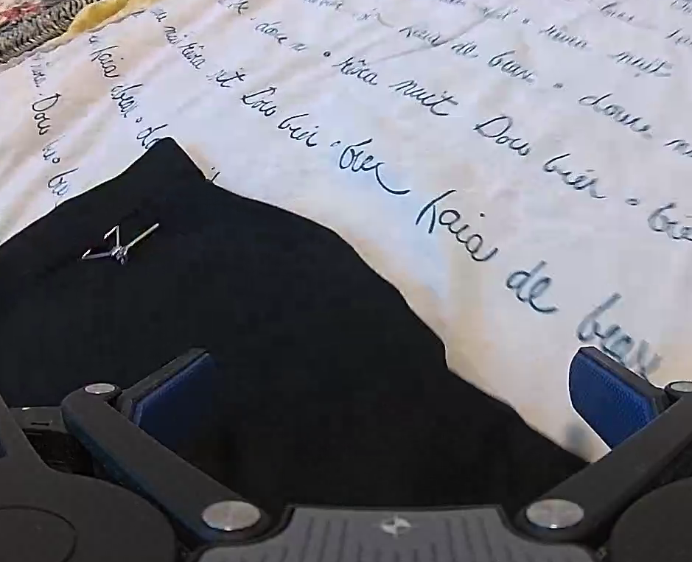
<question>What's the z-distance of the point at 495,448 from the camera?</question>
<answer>15.0 centimetres</answer>
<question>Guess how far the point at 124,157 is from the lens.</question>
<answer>34.0 centimetres</answer>
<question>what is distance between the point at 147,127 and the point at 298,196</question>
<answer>15.5 centimetres</answer>
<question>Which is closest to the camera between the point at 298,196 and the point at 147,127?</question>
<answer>the point at 298,196</answer>
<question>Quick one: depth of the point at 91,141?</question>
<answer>36.4 centimetres</answer>
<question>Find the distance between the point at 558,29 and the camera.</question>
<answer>36.1 centimetres</answer>
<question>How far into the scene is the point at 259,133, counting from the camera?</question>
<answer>32.5 centimetres</answer>
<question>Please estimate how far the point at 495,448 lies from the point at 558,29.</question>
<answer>33.6 centimetres</answer>
